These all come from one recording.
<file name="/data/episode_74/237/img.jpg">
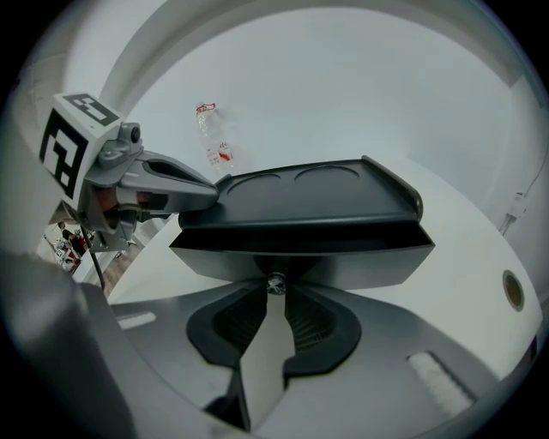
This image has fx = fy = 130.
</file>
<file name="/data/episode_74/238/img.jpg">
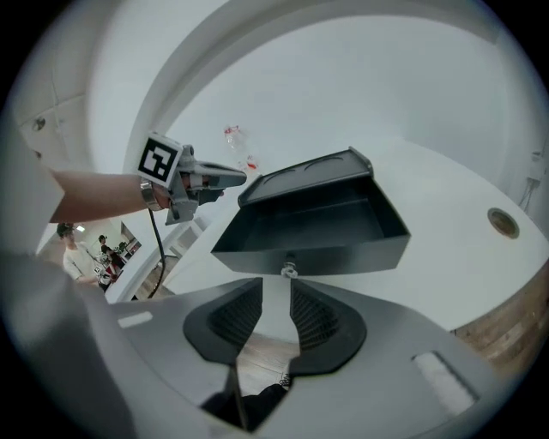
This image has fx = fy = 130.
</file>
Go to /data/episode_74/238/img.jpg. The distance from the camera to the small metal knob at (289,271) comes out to 0.140 m.
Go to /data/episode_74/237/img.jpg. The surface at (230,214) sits 0.130 m from the camera.
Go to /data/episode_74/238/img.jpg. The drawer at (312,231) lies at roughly 0.204 m from the camera.
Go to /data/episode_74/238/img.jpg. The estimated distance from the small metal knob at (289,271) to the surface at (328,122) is 0.554 m.
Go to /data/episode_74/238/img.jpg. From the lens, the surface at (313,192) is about 0.211 m away.
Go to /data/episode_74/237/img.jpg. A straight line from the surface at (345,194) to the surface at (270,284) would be 0.113 m long.
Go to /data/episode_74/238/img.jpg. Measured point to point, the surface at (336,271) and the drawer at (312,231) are 0.080 m apart.
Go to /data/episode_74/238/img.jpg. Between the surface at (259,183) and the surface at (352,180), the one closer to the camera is the surface at (352,180).
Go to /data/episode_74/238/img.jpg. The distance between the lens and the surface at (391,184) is 0.207 m.
